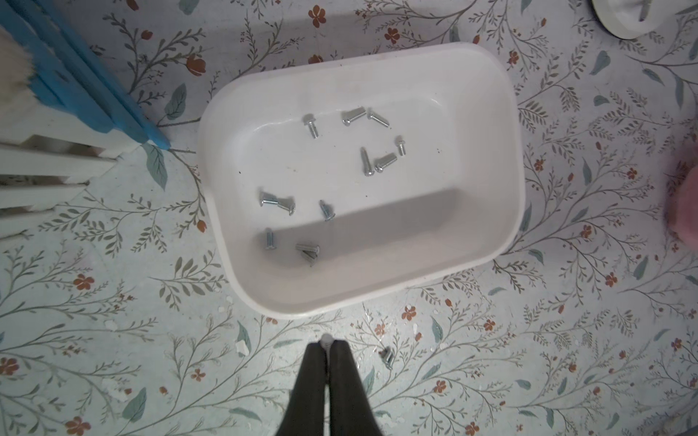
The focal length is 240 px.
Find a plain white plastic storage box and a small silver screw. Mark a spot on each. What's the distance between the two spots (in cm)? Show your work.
Plain white plastic storage box: at (425, 220), depth ≈ 25.1 cm
Small silver screw: at (328, 212), depth ≈ 23.1 cm
Gap across the image ≈ 10.0 cm
Depth gap = 25.1 - 23.1 = 2.0 cm
Straight-line distance = √(gap across the image² + depth gap²) = √(10.0² + 2.0²) = 10.2 cm
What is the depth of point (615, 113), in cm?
28.0
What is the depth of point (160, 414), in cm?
23.1
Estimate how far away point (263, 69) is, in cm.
21.7
